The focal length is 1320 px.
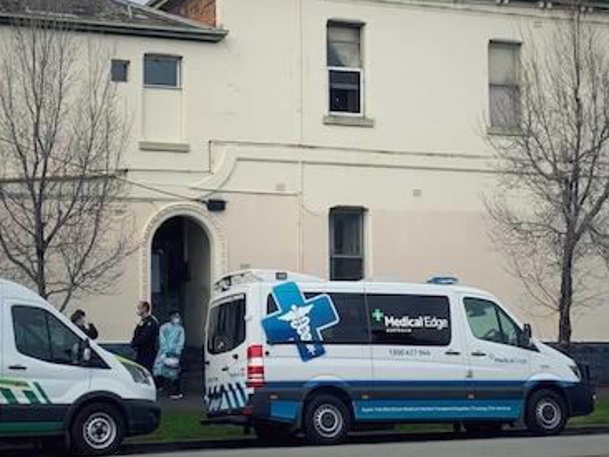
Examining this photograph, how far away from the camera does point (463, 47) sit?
29.8 meters

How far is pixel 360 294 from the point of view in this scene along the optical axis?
18.8m

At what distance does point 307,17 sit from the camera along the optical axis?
28.3 m

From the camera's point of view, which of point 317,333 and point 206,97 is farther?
point 206,97

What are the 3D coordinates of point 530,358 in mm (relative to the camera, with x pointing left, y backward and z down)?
(-3395, -19785, 1945)

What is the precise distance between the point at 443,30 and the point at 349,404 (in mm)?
13359

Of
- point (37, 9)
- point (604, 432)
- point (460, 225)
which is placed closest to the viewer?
point (604, 432)

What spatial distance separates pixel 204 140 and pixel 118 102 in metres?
1.98

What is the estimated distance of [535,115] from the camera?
26.8m

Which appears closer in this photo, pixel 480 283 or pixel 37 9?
pixel 37 9

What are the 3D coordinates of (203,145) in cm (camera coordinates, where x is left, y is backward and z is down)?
(207, -2701, -170)

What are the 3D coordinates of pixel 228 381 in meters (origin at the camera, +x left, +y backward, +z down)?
(1.06, -18.55, 2.13)

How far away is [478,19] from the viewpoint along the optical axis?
98.4 feet

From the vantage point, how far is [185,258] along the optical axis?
28616 millimetres

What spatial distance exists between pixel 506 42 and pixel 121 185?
1004 cm

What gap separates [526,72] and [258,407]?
526 inches

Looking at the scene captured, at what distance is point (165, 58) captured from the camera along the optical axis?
26.9 m

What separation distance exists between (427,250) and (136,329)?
23.9 ft

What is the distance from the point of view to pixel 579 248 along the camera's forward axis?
27777 mm

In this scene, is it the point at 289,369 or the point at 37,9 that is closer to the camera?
the point at 289,369

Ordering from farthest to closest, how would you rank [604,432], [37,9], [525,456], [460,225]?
1. [460,225]
2. [37,9]
3. [604,432]
4. [525,456]

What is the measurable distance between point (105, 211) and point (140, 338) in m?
2.61

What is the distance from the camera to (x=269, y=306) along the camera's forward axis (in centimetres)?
1825
